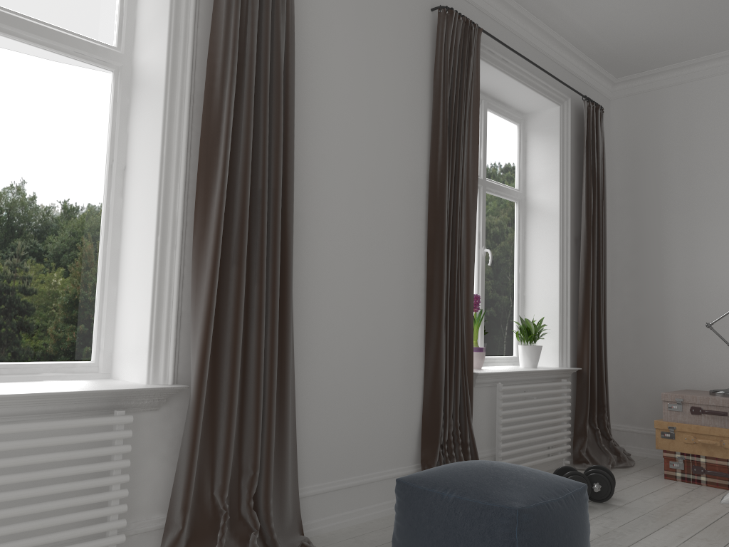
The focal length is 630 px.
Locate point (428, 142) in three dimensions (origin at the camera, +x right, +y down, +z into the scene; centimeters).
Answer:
(35, -72, 347)

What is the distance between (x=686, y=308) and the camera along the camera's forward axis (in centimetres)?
475

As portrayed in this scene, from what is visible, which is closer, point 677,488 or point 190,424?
point 190,424

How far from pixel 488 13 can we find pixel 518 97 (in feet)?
2.55

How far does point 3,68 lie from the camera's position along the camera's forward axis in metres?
2.27

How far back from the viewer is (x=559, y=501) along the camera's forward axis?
2114 millimetres

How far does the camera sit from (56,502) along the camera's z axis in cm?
190

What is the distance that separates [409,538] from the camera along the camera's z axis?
2.16 meters

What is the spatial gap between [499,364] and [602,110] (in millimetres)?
2162

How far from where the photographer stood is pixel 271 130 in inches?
99.6

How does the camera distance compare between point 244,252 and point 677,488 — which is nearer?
point 244,252

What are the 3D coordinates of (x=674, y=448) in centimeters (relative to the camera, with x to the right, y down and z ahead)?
(200, 113, 407)

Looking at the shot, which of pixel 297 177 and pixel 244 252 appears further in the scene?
pixel 297 177

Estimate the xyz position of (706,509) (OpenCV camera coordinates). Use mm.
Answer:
(1833, 1265, 3384)

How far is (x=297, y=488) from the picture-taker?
8.57 ft

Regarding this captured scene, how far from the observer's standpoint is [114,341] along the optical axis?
247 centimetres

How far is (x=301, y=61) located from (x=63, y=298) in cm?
142

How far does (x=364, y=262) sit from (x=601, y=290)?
2475 mm

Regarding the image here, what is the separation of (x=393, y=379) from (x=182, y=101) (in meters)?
1.65

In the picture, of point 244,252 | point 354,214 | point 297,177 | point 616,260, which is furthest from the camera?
point 616,260

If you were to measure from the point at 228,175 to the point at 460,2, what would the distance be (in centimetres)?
213

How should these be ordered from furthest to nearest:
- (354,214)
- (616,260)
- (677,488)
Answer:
(616,260), (677,488), (354,214)

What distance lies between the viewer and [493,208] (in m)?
4.59
